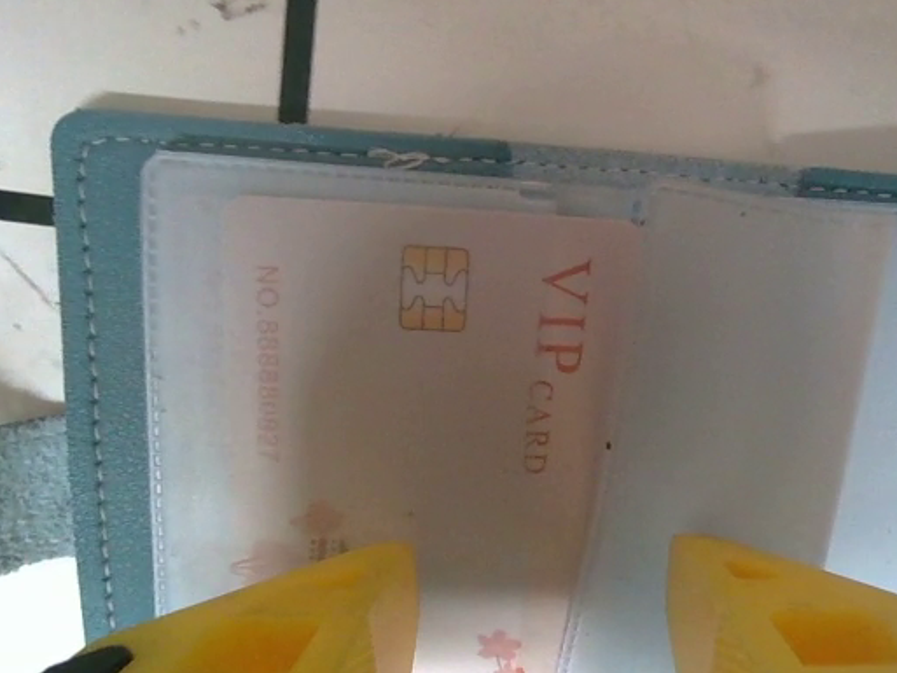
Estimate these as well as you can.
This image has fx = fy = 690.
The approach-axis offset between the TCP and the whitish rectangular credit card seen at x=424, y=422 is 1 cm.
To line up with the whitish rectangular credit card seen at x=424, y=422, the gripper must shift left.
